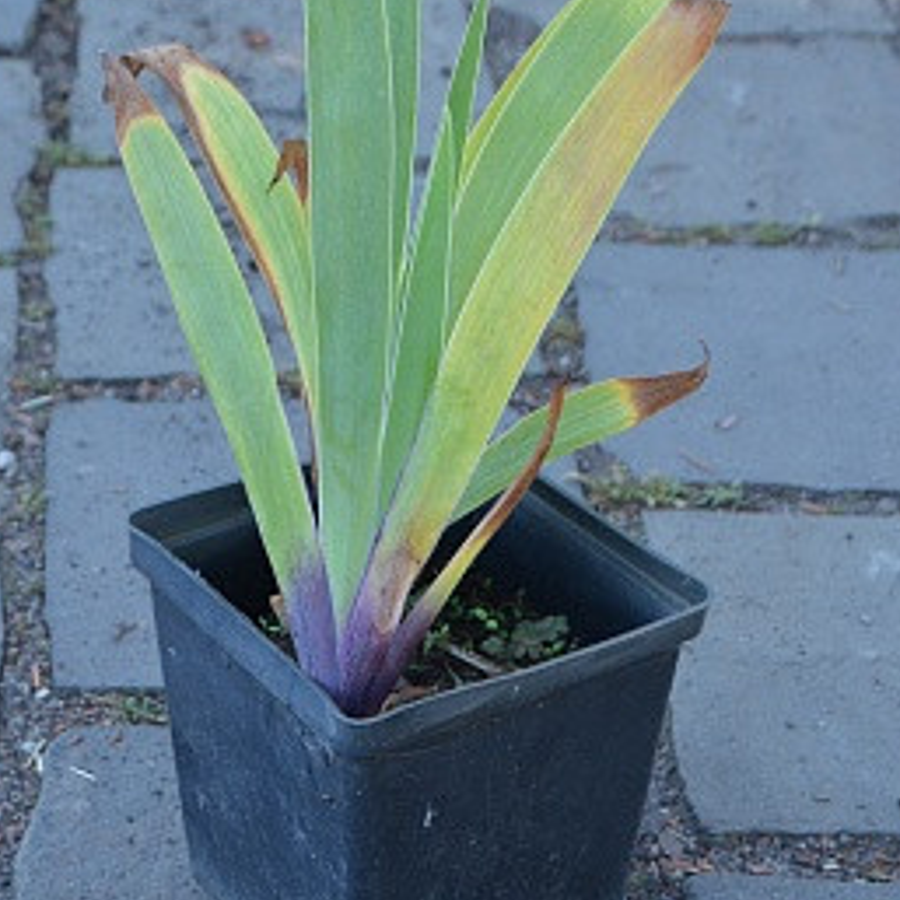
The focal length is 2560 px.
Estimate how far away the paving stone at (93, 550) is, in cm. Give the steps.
Opposite edges: (140, 402), (140, 689)
Physical size ≈ 27.1 cm
Size in the image = 689 − 402 = 287 px
Depth = focal length × physical size ÷ size in the image = 2560 × 27.1 ÷ 287 = 241.7 cm
